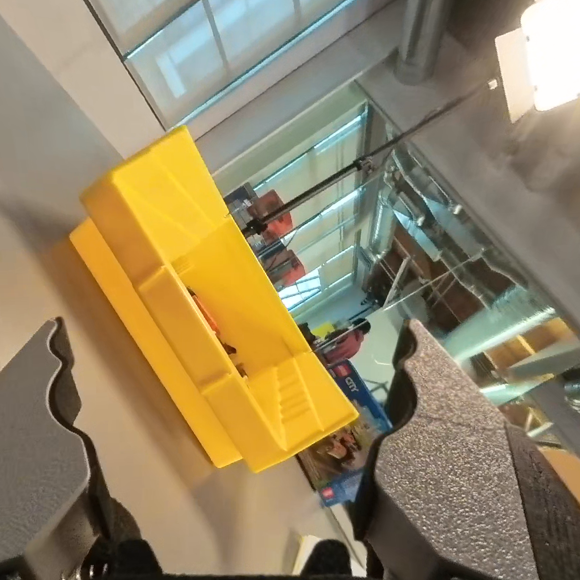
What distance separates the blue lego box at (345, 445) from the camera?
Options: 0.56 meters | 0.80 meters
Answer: 0.56 meters
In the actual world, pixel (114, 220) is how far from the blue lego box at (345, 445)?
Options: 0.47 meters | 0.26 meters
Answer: 0.47 meters
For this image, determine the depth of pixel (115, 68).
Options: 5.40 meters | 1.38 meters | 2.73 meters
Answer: 2.73 meters
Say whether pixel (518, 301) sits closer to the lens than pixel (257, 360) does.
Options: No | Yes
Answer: No
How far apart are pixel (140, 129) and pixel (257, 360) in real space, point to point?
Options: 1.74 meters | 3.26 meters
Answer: 3.26 meters
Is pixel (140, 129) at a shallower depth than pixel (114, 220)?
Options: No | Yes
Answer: No
